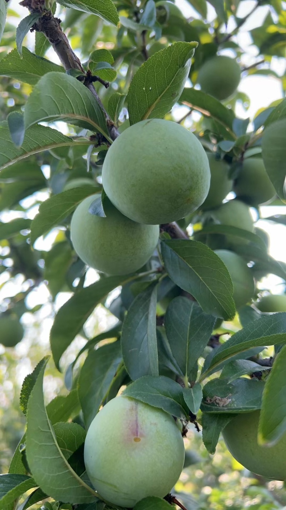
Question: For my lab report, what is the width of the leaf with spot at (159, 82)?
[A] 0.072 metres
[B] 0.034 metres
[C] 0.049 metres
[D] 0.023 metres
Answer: D

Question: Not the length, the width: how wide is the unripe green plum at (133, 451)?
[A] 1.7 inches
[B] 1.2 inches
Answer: A

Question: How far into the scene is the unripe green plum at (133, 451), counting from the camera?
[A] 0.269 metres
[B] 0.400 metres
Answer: A

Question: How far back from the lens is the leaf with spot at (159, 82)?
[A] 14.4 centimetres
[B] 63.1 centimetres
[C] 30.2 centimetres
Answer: C

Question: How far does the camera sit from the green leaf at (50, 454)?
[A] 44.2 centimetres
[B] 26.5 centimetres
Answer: B

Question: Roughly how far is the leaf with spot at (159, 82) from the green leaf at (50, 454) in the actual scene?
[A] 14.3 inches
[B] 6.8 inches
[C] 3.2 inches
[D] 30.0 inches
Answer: B

